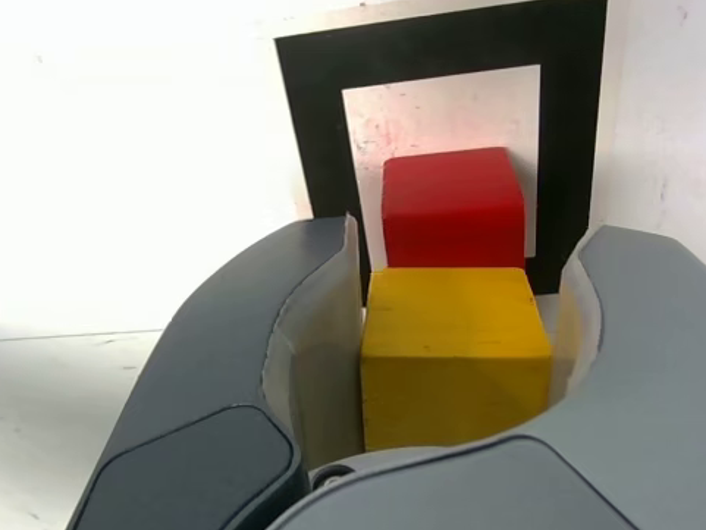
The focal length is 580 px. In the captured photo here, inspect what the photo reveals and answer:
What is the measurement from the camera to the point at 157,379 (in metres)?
0.081

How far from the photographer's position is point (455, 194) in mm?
168

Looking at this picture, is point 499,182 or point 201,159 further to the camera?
point 201,159

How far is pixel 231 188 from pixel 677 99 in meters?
0.148

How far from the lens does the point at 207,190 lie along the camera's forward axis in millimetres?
206

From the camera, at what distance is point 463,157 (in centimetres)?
18.5

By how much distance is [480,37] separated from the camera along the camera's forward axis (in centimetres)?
17.0

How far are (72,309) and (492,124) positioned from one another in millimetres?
185

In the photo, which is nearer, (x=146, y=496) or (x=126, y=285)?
(x=146, y=496)

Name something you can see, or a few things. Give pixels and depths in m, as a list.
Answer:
- yellow cube (455, 357): 0.117 m
- red cube (449, 206): 0.163 m

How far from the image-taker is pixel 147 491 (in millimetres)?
66

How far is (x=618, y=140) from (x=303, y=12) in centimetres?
10.7

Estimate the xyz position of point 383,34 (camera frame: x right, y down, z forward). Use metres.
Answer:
(0.009, -0.069, 0.172)

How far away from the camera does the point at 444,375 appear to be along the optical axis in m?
0.119

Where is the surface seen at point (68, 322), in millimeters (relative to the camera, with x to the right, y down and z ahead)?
(-123, 25, 247)

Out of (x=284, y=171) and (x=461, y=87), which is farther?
(x=284, y=171)

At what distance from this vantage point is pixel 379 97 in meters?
0.182

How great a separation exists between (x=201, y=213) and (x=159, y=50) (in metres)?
0.058
